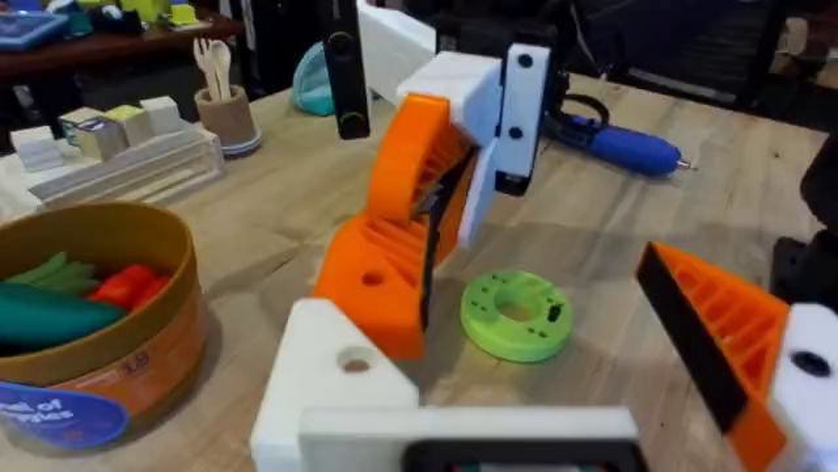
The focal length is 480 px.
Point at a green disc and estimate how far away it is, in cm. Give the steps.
Position in the image: (521, 334)
Endpoints: (461, 315), (571, 315)
Span in pixels = 571 − 461 = 110 px
Physical span ≈ 8.7 cm
Depth = focal length × physical span / span in pixels = 480 × 8.7 / 110 = 38.0 cm
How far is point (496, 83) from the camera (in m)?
0.231
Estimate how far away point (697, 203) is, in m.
0.558
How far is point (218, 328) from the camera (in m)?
0.372
